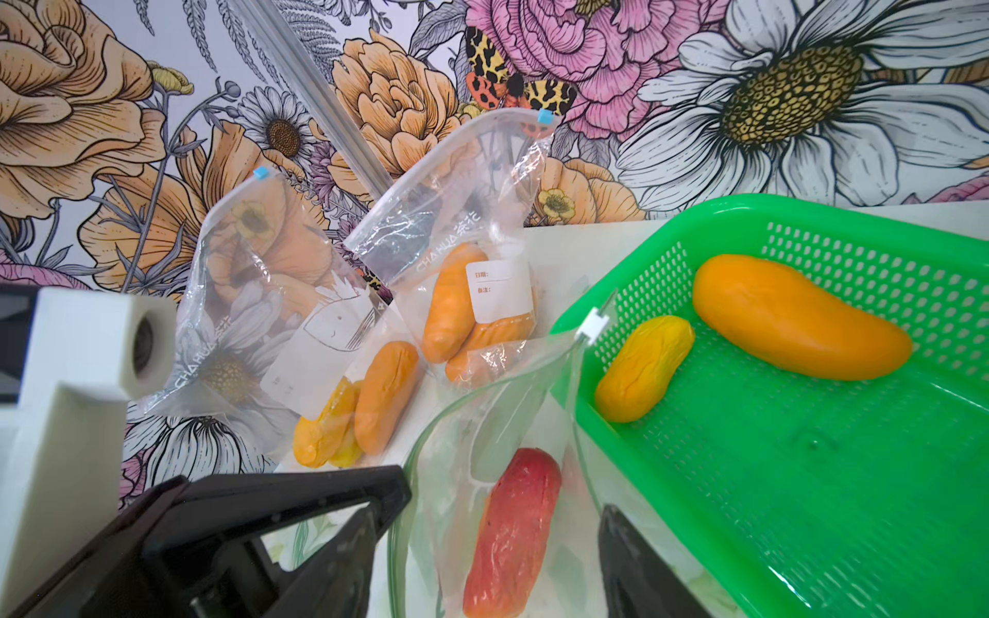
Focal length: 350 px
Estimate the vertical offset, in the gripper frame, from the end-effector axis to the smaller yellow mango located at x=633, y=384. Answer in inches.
Move the gripper 4.0 in down.
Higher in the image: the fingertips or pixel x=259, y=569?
The fingertips are higher in the image.
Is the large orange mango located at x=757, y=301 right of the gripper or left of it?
Right for the large orange mango located at x=757, y=301.
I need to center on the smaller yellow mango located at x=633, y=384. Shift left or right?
I'd say right.
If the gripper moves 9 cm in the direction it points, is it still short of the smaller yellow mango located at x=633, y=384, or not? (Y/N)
Y
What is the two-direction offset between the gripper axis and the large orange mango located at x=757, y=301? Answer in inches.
You'd move 8.9 in to the right and 1.1 in down.
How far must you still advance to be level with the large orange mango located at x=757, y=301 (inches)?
8.2 in along the approach axis.
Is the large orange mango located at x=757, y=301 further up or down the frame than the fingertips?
The large orange mango located at x=757, y=301 is further up in the frame.
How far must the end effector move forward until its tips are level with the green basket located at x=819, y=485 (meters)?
The green basket located at x=819, y=485: 0.119 m.
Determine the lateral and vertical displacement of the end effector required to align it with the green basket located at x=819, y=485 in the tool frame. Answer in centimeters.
The in-plane displacement from the gripper axis to the green basket located at x=819, y=485 amounts to 24.7 cm to the right and 12.7 cm down.
